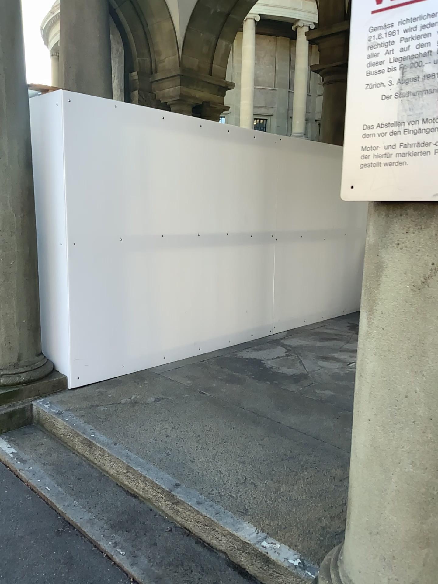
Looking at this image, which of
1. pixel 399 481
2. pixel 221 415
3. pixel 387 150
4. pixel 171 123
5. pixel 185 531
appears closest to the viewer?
pixel 387 150

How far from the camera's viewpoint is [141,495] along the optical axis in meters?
2.53

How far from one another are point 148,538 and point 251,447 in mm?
772

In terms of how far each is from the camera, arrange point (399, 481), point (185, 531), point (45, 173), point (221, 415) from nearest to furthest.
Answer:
point (399, 481) → point (185, 531) → point (221, 415) → point (45, 173)

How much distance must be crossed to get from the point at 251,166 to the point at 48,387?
2750 mm

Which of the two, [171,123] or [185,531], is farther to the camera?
[171,123]

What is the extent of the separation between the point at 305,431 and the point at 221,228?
2.18m

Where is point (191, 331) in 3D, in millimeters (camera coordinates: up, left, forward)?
(-411, 240, 4410)

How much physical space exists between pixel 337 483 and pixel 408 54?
1.99m

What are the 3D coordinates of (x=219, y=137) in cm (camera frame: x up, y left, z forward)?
(135, -1, 439)

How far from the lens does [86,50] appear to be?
3.54m

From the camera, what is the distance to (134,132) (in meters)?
3.70

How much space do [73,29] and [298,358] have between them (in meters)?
3.19

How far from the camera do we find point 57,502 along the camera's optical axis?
8.28 ft

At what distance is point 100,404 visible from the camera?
10.9ft

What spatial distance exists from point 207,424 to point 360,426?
5.85 ft

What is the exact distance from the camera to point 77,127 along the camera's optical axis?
133 inches

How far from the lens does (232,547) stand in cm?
210

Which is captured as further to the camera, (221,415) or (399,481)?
(221,415)

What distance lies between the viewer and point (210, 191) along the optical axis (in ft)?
14.3

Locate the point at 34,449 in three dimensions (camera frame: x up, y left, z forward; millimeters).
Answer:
(-1022, 1147, 3023)

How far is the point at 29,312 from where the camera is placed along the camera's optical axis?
3467 millimetres

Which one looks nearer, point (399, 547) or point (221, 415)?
point (399, 547)
